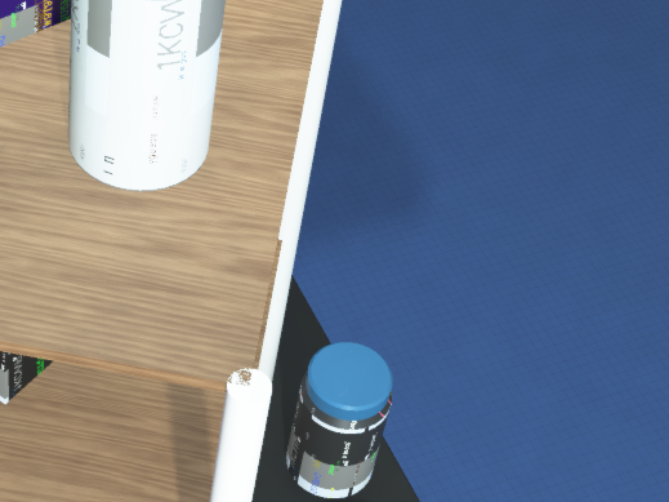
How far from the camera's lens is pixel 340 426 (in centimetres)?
109.0

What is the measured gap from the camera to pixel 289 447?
45.42 inches

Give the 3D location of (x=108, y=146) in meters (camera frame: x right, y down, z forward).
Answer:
(-0.101, -0.047, 0.737)

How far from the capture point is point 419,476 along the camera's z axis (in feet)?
6.571

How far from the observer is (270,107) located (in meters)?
0.810

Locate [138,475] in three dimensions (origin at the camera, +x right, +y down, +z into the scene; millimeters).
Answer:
(-107, 122, 899)

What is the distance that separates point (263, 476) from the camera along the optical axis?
1161 millimetres

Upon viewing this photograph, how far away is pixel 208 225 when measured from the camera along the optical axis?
29.63 inches

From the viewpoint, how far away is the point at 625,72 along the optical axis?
255.3 centimetres

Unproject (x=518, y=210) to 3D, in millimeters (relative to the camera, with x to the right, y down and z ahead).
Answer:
(257, -56, 2324)

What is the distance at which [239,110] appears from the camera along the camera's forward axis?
0.805 metres

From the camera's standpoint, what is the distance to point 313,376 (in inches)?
42.93

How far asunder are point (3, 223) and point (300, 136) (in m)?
0.264
